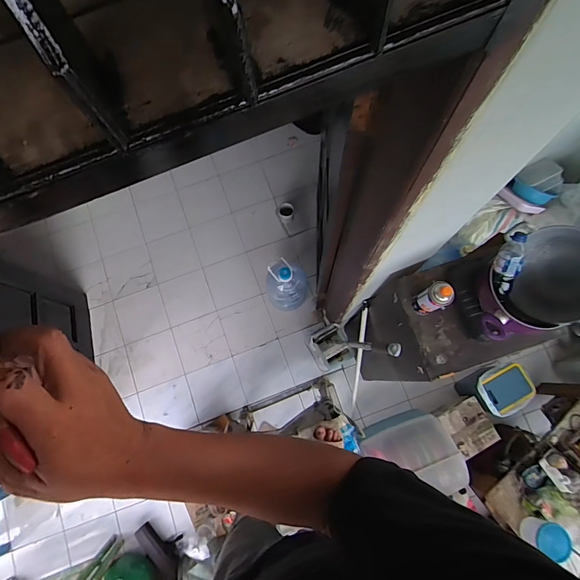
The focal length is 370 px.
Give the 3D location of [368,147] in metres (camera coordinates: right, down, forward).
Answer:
(0.138, -0.253, 0.662)

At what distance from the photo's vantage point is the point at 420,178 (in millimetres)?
569

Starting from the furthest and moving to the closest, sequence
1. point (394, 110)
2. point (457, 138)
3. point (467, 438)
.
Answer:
point (467, 438) → point (394, 110) → point (457, 138)

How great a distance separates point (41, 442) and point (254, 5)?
0.345m

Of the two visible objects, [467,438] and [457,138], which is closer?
[457,138]

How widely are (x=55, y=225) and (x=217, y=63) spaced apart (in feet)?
8.040

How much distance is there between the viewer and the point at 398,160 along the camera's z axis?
0.584 m

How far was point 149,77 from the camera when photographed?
11.30 inches

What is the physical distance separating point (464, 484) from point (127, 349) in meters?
2.073

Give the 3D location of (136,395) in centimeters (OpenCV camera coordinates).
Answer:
(-89.4, 61.5, 217.6)

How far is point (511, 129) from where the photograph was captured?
76.2cm

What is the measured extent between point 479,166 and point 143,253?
1981mm

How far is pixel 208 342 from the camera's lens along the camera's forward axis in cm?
222.1

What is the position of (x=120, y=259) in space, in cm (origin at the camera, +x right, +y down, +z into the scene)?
(-104.6, -18.7, 230.6)

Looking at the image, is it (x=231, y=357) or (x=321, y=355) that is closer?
(x=321, y=355)

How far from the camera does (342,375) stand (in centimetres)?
222.8

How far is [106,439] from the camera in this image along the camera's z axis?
0.831 ft

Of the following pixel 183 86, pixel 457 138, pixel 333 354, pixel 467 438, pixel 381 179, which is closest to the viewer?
pixel 183 86

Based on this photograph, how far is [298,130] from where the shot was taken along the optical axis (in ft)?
7.401

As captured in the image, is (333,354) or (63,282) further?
(63,282)

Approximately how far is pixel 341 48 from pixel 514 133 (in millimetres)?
628

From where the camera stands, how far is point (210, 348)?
222.3 cm

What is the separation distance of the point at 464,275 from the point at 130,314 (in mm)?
1859
